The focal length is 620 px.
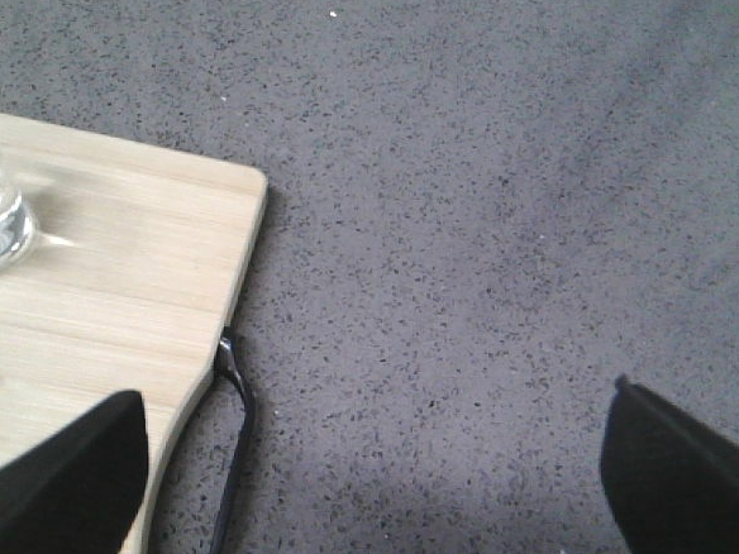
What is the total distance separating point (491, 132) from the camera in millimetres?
351

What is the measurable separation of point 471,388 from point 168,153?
171 millimetres

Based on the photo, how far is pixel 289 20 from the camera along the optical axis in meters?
0.375

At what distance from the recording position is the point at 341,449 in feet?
0.800

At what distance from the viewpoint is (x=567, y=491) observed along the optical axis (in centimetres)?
24.8

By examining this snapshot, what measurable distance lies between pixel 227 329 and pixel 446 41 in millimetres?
243

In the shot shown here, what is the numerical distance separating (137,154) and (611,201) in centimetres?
24.3

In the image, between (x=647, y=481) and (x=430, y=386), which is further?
(x=430, y=386)

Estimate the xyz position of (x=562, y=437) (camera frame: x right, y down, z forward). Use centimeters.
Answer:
(8.1, 6.7, 26.0)

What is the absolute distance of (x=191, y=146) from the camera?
311 millimetres

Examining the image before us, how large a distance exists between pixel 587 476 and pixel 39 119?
299 millimetres

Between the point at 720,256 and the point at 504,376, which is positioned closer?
the point at 504,376

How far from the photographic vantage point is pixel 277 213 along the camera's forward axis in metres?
0.298

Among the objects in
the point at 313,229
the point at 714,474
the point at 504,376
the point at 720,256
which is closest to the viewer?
the point at 714,474

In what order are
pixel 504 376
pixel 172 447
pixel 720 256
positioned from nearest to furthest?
pixel 172 447 → pixel 504 376 → pixel 720 256

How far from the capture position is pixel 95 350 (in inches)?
9.10

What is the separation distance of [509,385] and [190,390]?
0.132m

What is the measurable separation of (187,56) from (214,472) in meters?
0.229

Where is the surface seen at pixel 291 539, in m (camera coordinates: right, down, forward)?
(-0.028, 0.093, 0.225)

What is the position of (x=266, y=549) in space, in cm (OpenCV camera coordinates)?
(-3.6, 9.5, 22.2)

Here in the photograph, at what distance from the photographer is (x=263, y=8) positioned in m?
0.378

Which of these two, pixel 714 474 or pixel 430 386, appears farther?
pixel 430 386

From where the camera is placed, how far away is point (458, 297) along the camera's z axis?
0.289 metres
